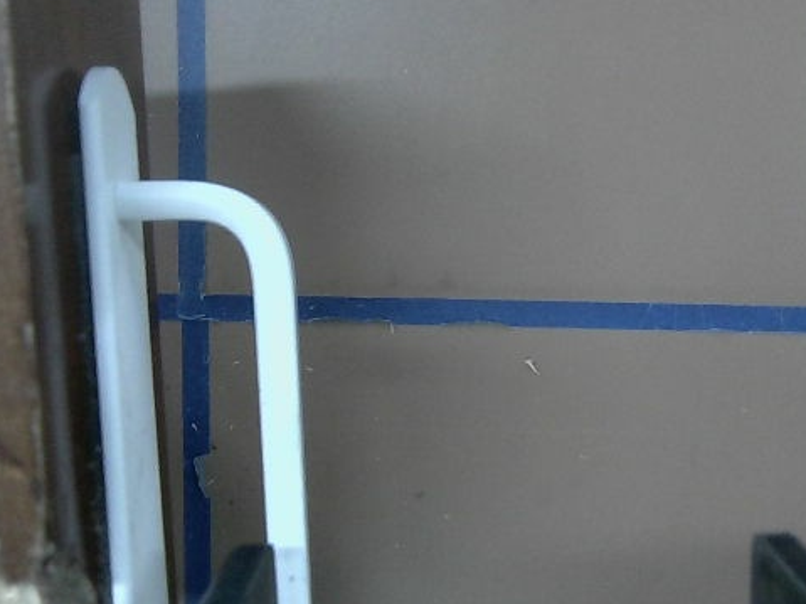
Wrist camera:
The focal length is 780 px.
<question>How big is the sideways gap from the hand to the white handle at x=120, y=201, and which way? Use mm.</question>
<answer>left: 70</answer>
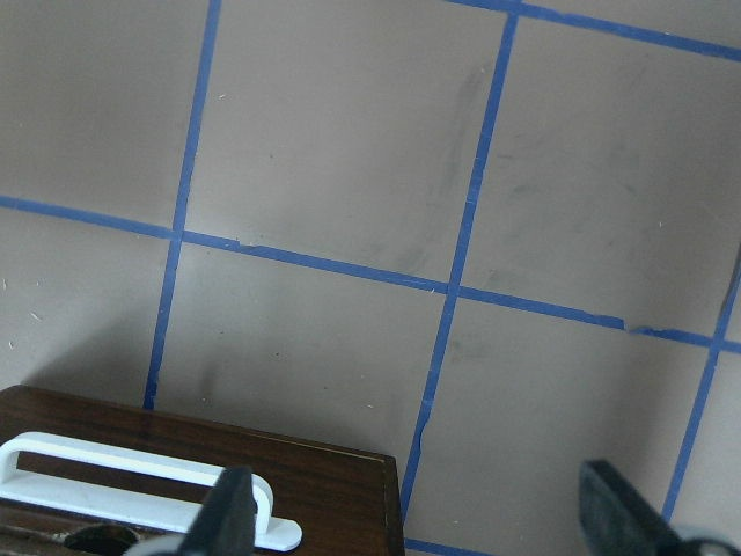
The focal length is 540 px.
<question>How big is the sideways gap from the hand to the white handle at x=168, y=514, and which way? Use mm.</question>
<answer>left: 136</answer>
